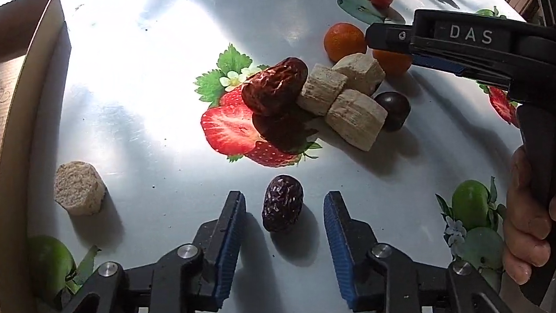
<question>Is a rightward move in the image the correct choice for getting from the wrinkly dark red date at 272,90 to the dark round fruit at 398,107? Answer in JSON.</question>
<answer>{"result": "yes"}</answer>
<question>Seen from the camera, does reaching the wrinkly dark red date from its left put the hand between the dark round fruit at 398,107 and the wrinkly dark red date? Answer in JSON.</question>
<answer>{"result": "no"}</answer>
